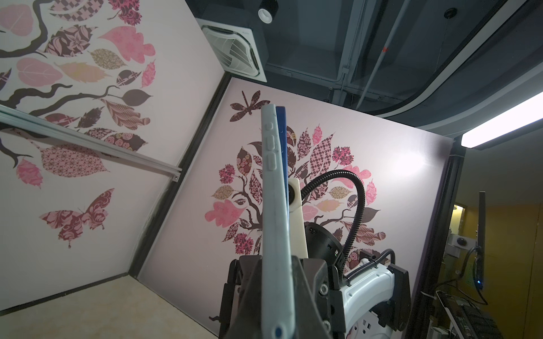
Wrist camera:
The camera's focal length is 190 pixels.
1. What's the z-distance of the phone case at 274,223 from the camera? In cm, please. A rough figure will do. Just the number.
7
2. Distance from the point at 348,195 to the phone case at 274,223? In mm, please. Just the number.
748
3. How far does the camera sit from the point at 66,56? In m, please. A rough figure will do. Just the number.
0.44
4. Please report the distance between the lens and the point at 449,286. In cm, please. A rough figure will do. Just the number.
61
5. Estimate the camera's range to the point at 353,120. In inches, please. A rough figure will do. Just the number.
32
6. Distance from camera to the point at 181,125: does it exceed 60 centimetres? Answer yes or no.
Yes
